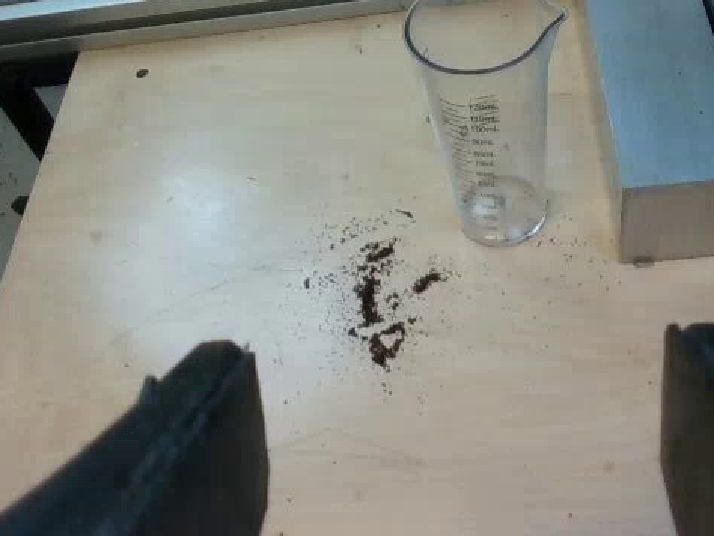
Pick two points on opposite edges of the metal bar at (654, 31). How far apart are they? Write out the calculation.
Real span ≈ 5.1 cm
Edges: (591, 43), (708, 22)
Span in pixels = √((708 − 591)² + (43 − 22)²) = 119 px
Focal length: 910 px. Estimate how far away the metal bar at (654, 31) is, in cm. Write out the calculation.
Distance = focal length × real span ÷ span in pixels = 910 × 5.1 ÷ 119 = 39.0 cm
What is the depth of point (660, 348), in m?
0.364
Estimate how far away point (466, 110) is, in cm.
33.0
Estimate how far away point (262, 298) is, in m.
0.405
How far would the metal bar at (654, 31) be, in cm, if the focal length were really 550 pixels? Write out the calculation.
Distance = focal length × real span ÷ span in pixels = 550 × 5.1 ÷ 119 = 23.6 cm
